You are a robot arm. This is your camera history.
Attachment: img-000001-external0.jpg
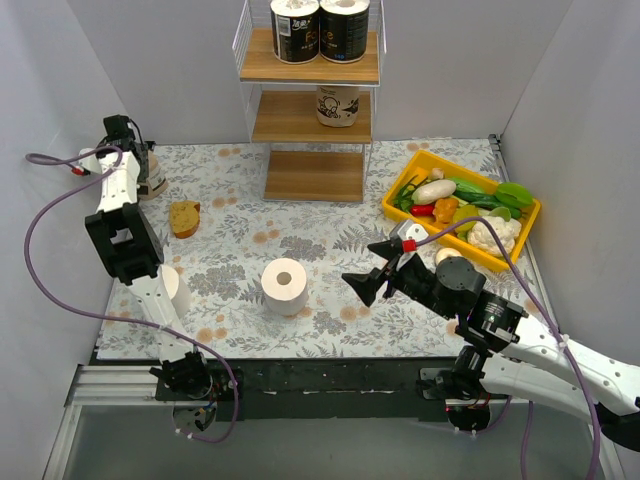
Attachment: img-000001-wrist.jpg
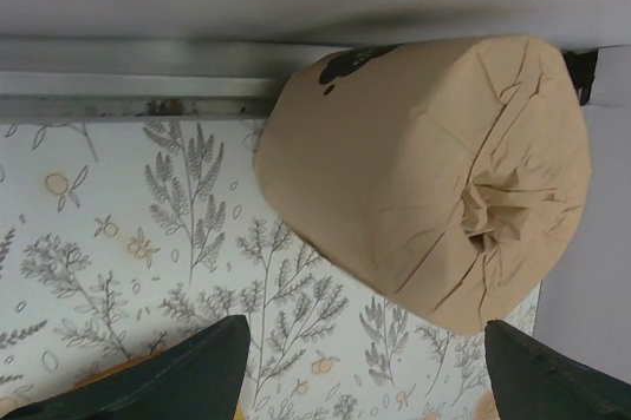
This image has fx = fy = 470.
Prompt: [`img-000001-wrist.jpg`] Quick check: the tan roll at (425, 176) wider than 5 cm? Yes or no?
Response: yes

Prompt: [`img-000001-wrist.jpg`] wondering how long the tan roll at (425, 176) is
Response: 15.1 cm

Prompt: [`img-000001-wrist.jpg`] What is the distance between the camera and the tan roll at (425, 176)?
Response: 15.0 cm

